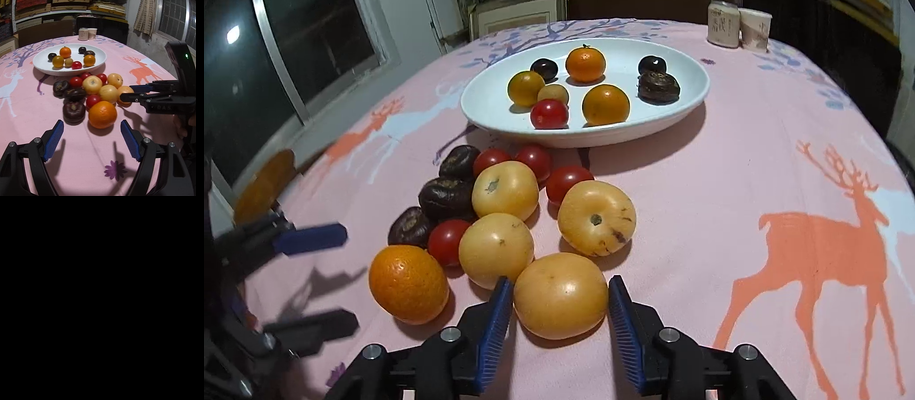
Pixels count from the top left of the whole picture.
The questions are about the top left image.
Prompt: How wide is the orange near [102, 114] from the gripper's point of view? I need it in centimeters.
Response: about 4.5 cm

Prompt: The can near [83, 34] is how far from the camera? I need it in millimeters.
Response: about 525 mm

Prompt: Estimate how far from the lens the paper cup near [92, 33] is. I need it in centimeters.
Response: about 55.3 cm

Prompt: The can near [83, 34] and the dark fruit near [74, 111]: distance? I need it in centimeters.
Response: about 57.2 cm

